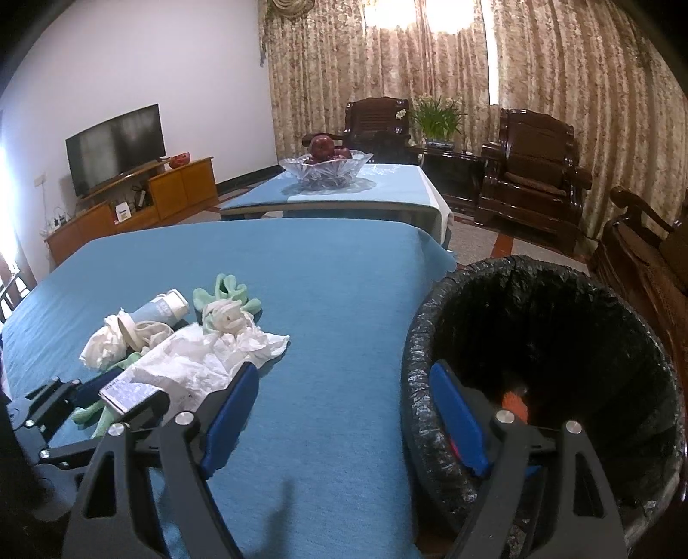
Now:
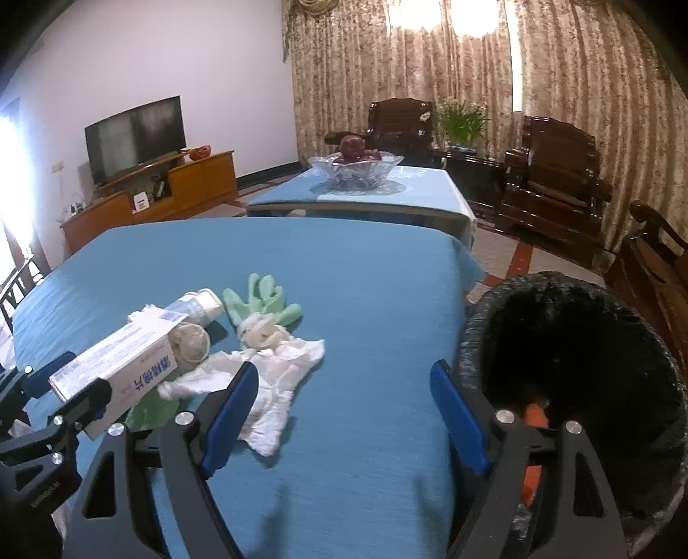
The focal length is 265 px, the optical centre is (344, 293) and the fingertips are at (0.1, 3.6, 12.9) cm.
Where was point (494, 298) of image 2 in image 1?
[451, 283]
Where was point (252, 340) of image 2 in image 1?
[218, 320]
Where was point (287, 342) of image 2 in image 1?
[249, 331]
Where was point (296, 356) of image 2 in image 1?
[256, 348]
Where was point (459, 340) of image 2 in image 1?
[412, 326]
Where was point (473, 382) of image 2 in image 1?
[422, 366]
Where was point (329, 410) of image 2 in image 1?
[286, 398]
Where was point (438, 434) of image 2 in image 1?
[392, 420]
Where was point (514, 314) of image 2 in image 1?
[478, 300]
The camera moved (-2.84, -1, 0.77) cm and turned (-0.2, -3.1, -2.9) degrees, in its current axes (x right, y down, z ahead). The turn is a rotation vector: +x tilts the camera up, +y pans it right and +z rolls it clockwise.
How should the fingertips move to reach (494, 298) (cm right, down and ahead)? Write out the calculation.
Same point in image 1: (451, 283)
Lens distortion: too large to triangulate
Estimated depth ≈ 23.0 cm
Right of the camera ≈ 14.8 cm
Down from the camera ≈ 0.5 cm
From the fingertips = (right, down, depth) − fingertips = (14.8, 0.5, 23.0) − (0.1, 3.6, 12.9) = (14.7, -3.1, 10.1) cm
Between the fingers? no
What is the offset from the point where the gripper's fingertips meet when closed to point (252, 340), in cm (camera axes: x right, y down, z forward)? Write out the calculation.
Same point in image 1: (218, 320)
Lens distortion: too large to triangulate
Estimated depth ≈ 19.6 cm
Right of the camera ≈ -7.2 cm
Down from the camera ≈ 3.7 cm
From the fingertips = (right, down, depth) − fingertips = (-7.2, 3.7, 19.6) − (0.1, 3.6, 12.9) = (-7.3, 0.1, 6.7) cm
Between the fingers? no
